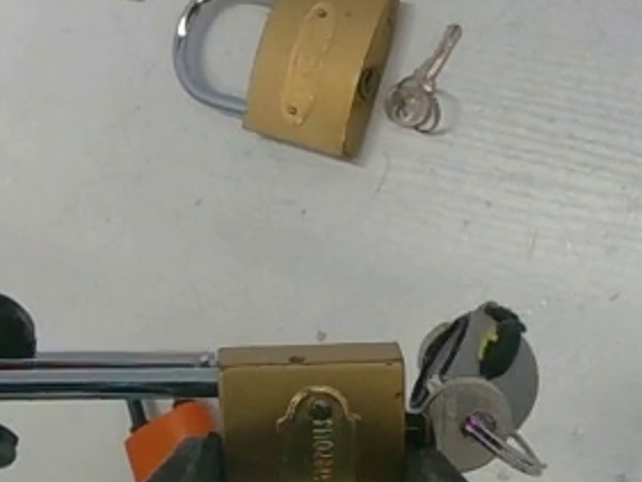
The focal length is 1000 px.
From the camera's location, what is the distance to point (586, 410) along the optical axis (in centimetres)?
35.5

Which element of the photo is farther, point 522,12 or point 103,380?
point 522,12

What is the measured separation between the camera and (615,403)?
13.79 inches

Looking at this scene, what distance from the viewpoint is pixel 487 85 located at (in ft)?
1.262

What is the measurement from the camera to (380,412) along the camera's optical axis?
0.134 meters

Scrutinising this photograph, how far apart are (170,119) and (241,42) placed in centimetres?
4.9

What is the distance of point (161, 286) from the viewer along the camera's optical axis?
45.3 centimetres

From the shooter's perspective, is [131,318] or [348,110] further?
[131,318]

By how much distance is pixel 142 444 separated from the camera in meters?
0.430

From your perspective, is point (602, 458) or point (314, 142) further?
point (314, 142)

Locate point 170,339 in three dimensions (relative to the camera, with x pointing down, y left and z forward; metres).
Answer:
(0.045, 0.068, 0.448)

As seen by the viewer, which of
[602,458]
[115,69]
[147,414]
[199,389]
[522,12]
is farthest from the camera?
[115,69]

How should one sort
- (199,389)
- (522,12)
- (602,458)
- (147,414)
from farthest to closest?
(147,414) > (522,12) > (602,458) > (199,389)

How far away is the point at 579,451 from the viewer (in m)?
0.355

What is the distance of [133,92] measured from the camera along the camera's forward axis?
469mm

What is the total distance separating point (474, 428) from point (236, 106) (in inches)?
11.88

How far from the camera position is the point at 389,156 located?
40.2cm

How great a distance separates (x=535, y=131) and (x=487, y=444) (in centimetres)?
23.9

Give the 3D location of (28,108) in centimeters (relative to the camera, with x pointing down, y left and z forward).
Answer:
(-6.5, 14.5, 50.1)

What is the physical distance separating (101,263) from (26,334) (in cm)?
32.0

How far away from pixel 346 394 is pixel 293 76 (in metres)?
0.287

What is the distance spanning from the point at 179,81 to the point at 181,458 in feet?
1.110

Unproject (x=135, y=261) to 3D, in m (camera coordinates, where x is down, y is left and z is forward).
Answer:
(0.010, 0.085, 0.461)
